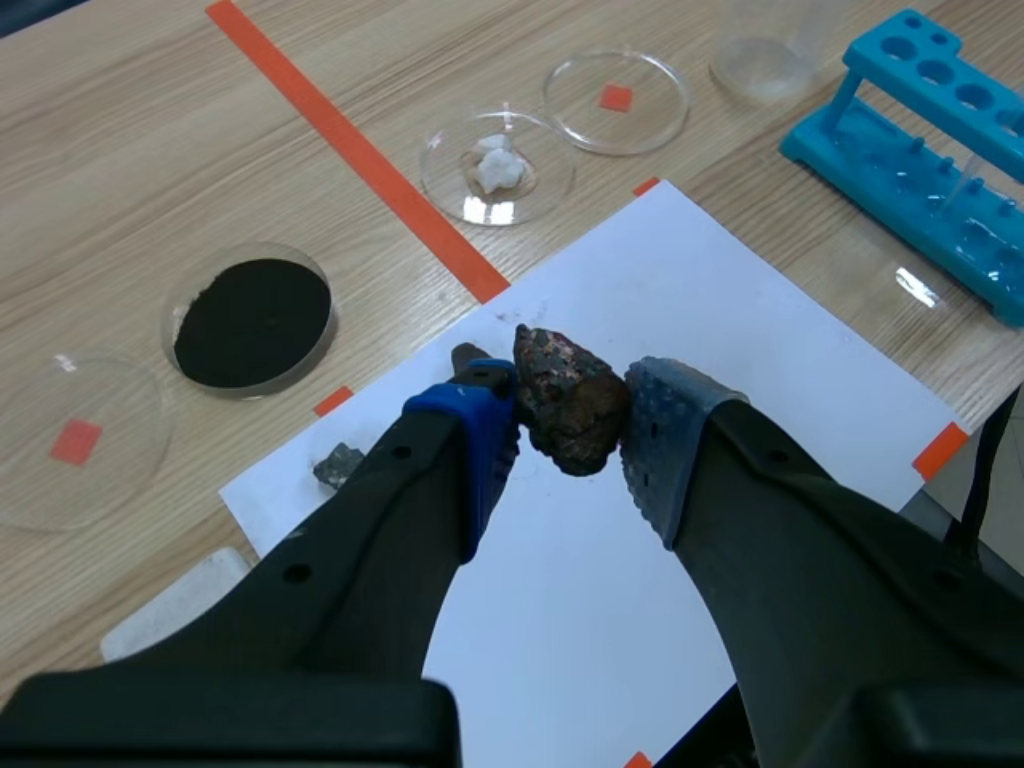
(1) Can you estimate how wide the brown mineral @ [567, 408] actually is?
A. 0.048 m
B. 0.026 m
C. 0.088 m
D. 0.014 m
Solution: B. 0.026 m
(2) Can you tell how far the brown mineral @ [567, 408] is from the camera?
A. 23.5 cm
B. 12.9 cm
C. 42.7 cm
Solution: B. 12.9 cm
